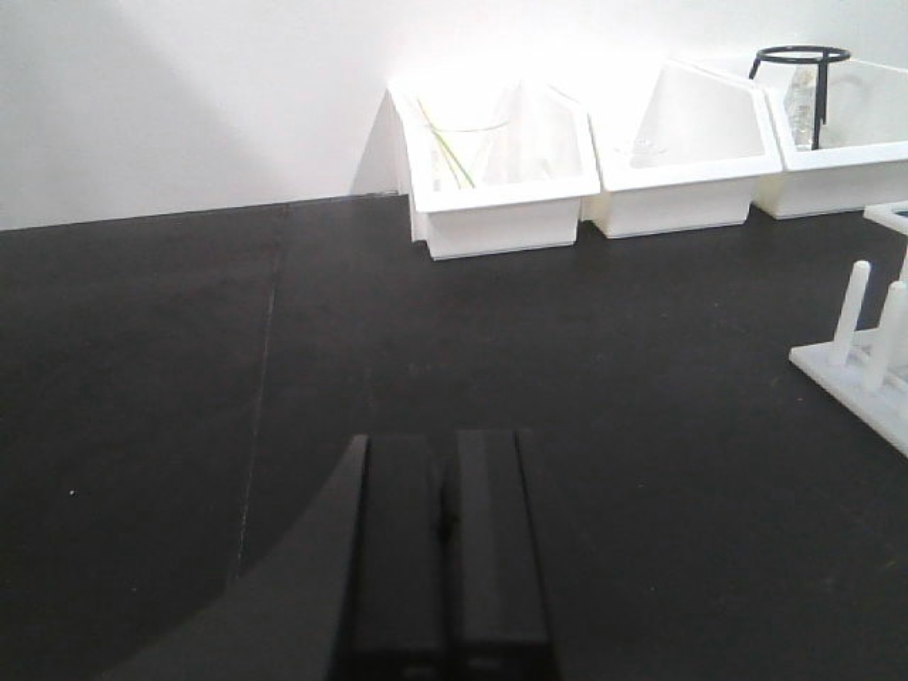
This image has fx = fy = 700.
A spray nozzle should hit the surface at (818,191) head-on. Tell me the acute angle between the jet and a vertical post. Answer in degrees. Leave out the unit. 75
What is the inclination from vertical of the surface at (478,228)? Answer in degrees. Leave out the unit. 12
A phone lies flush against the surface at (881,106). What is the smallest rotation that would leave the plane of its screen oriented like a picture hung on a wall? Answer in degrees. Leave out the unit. 9
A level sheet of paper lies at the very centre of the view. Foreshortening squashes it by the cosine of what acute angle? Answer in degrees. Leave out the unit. 59
